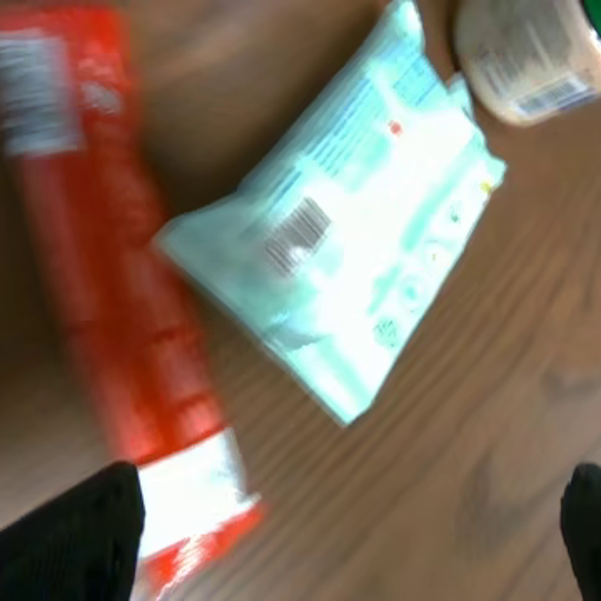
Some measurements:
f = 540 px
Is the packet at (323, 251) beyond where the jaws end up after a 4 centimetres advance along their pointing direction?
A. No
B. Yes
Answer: B
